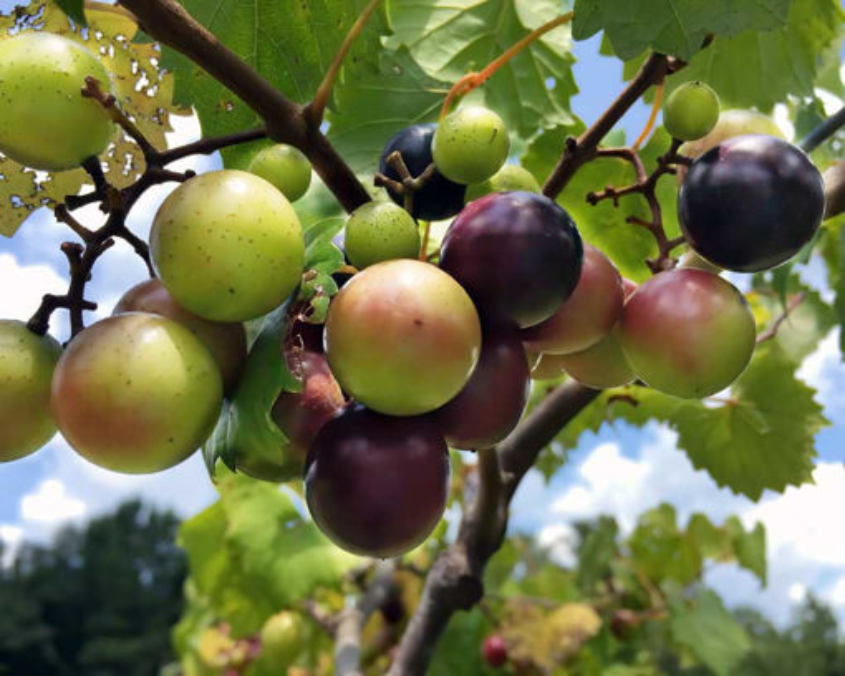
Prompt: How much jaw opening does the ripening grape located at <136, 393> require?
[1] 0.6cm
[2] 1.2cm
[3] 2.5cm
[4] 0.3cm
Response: 3

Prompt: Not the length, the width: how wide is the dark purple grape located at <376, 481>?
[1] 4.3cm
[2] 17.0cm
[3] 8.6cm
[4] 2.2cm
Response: 4

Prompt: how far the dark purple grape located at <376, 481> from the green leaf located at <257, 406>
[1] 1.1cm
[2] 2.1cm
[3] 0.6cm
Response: 2

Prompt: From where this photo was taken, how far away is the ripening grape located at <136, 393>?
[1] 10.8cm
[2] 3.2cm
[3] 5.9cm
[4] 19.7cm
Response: 4

